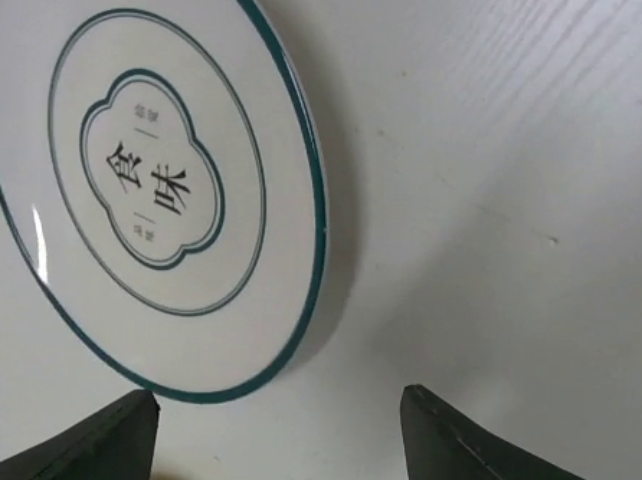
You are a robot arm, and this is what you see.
If arms enter from the left and right edges of the photo and the nearer arm always does the grasp, should the left arm take the white plate at pixel (153, 191)? -> yes
Which side edge of the image is the white plate at pixel (153, 191) close to, right or left? -> left
